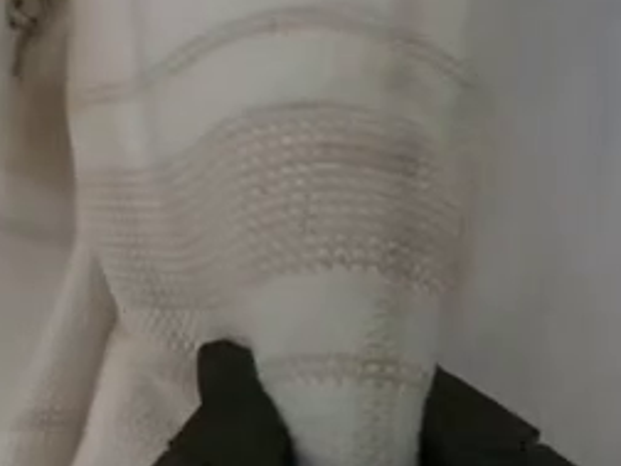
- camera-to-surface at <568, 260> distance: 0.14 meters.
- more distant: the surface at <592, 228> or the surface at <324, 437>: The surface at <592, 228>.
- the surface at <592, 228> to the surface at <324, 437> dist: 0.08 meters.
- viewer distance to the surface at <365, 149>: 0.09 meters.
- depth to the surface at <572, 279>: 0.14 meters.
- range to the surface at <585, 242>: 0.14 meters.
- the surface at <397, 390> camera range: 0.09 meters.
